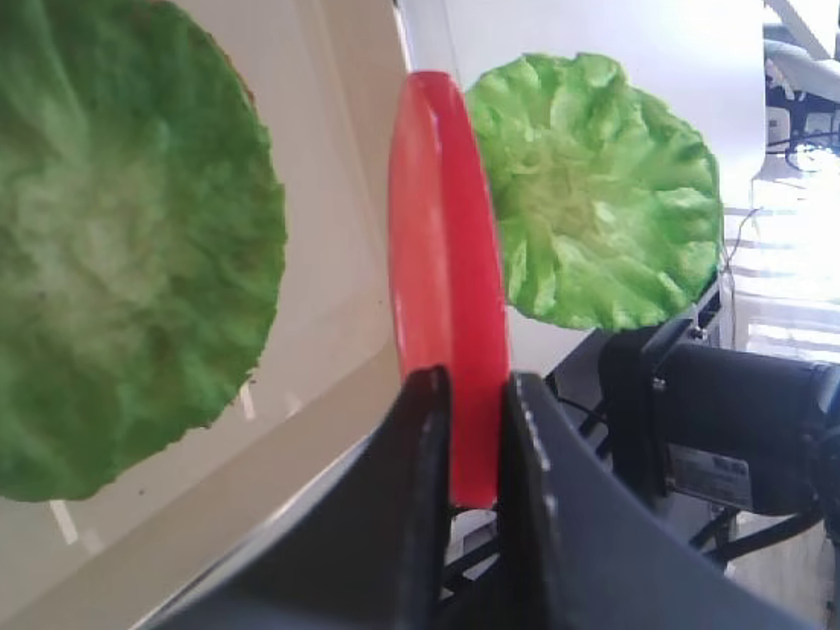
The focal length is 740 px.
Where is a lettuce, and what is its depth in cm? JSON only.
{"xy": [601, 180], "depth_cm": 28.7}
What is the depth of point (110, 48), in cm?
17.8
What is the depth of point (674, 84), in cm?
49.3
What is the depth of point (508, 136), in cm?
29.7
